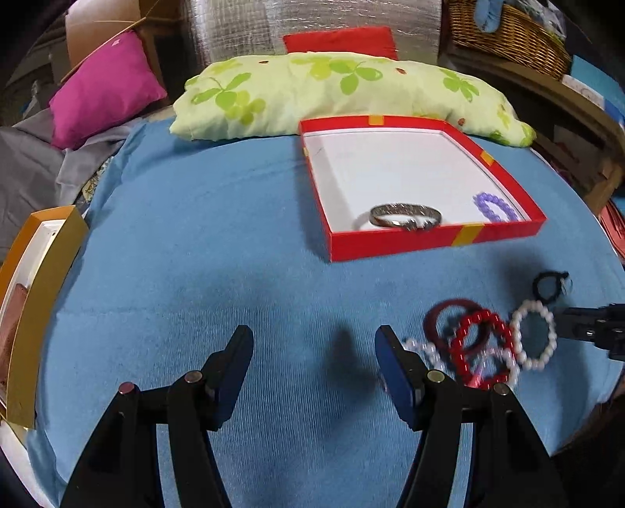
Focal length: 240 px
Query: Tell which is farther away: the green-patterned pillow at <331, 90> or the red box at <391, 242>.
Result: The green-patterned pillow.
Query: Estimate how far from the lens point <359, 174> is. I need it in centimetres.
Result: 26.1 cm.
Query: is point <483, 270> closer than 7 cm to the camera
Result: No.
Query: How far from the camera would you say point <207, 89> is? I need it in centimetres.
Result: 30.6 cm.
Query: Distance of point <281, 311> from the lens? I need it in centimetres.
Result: 17.1 cm.
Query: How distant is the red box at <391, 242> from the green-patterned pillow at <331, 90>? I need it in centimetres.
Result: 29.9 cm.
